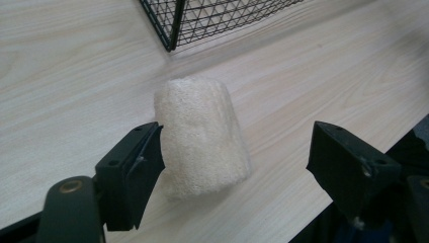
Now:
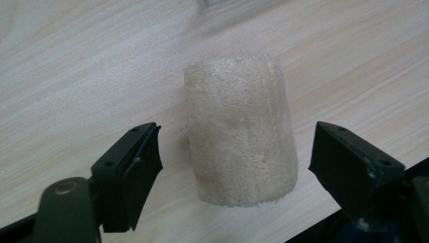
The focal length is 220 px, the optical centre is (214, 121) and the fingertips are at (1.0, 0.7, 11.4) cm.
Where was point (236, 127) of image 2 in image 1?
[195, 126]
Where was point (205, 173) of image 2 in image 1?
[172, 170]
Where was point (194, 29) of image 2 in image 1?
[162, 76]
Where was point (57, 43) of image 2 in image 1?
[46, 84]
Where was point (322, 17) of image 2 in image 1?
[257, 69]
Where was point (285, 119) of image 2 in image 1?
[235, 123]
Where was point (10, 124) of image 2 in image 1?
out of view
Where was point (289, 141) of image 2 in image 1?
[240, 141]
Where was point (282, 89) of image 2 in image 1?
[229, 102]
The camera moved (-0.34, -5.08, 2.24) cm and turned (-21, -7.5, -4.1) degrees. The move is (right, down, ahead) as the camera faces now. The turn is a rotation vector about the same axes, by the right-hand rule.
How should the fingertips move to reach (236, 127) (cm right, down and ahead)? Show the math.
Same point in image 1: (195, 126)
Lens distortion: small
Corrected for the turn = (195, 126) rotated by (21, 7.5, 4.1) degrees = (227, 42)
Shift in y = 42 - 127 = -85 px
Pixels from centre = 42 - 121 = -79 px
Depth = (focal length · move down - pixels from centre · move ahead) / shift = (220 · (-5.08) - (-79) · 2.24) / (-85) = (-1117.6 - (-176.96)) / (-85) = -940.64 / (-85) = 11.1 cm
Right of the camera = (x - centre x) · depth / focal length = (236 - 214) · 11.1 / 220 = 1.1 cm
Down from the camera = (y - centre y) · depth / focal length = (127 - 121) · 11.1 / 220 = 0.3 cm
Offset = (right, down, depth) - fingertips = (1.1, 0.3, 11.1) - (1.0, 0.7, 11.4) = (0.1, -0.4, -0.3) cm
Is that point where the fingertips would close? yes
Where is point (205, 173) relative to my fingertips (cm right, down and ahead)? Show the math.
Same point in image 1: (172, 170)
Lens distortion: small
Corrected for the turn = (172, 170) rotated by (21, 7.5, 4.1) degrees = (201, 86)
Shift in y = 86 - 173 = -87 px
Pixels from centre = 86 - 121 = -35 px
Depth = (focal length · move down - pixels from centre · move ahead) / shift = (220 · (-5.08) - (-35) · 2.24) / (-87) = (-1117.6 - (-78.4)) / (-87) = -1039.2 / (-87) = 11.9 cm
Right of the camera = (x - centre x) · depth / focal length = (205 - 214) · 11.9 / 220 = -0.5 cm
Down from the camera = (y - centre y) · depth / focal length = (173 - 121) · 11.9 / 220 = 2.8 cm
Offset = (right, down, depth) - fingertips = (-0.5, 2.8, 11.9) - (1.0, 0.7, 11.4) = (-1.5, 2.1, 0.5) cm
Is that point where the fingertips would close? no
